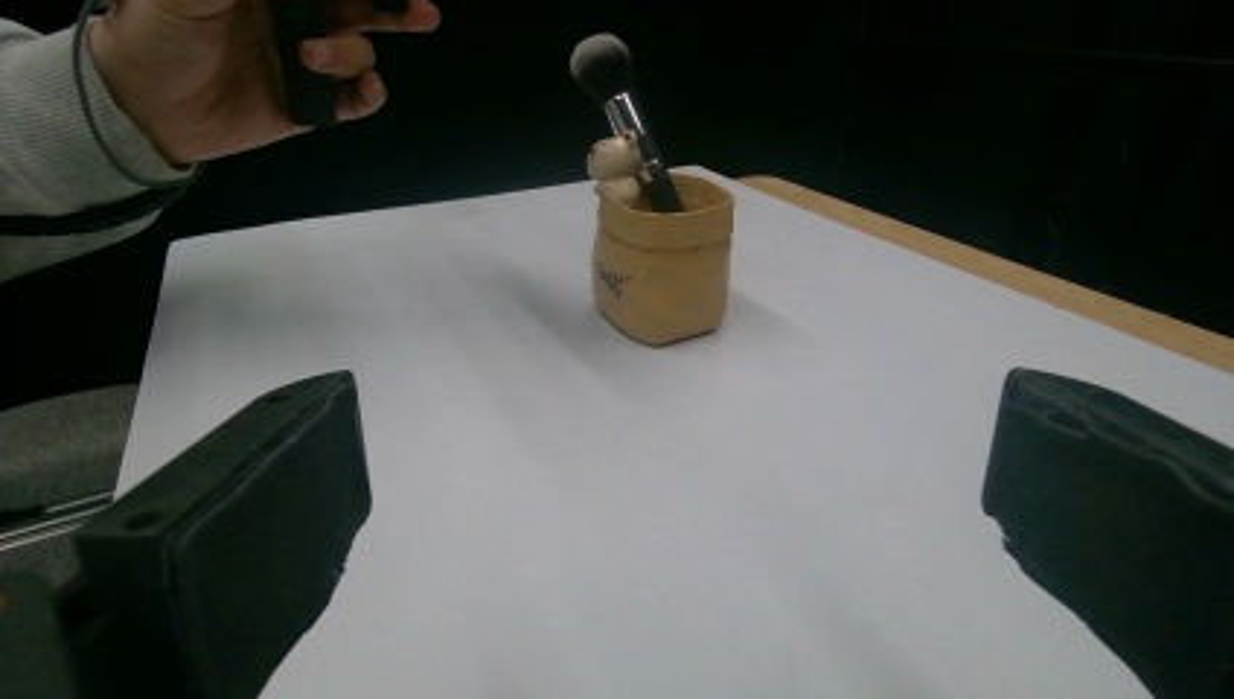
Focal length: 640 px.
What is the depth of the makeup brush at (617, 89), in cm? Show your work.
Physical span ~ 9.0 cm
Opposite edges: (586, 38), (672, 180)
Span in the image = sqrt((672 - 586)**2 + (180 - 38)**2) = 166 px
Depth = focal length * physical span / span in the image = 640 * 9.0 / 166 = 34.7 cm
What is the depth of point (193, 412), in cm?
29.7
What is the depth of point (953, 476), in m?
0.26
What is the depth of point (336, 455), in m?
0.08
